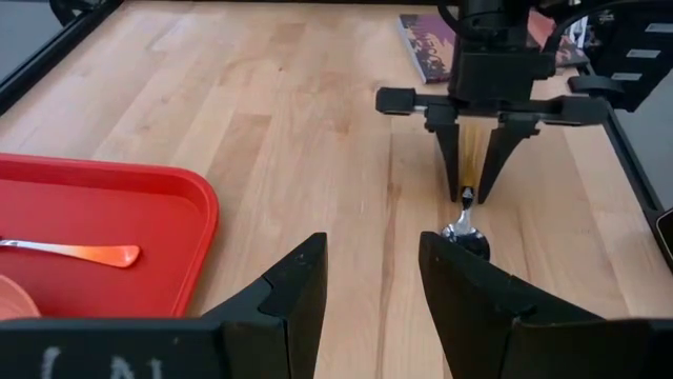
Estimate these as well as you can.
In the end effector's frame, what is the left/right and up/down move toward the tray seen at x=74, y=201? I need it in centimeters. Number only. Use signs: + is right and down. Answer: [-28.4, 7.2]
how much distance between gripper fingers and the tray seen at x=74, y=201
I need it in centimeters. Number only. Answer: 37.0
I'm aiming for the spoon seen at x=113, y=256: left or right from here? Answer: left
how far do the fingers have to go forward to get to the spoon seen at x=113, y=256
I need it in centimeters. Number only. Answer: 17.0
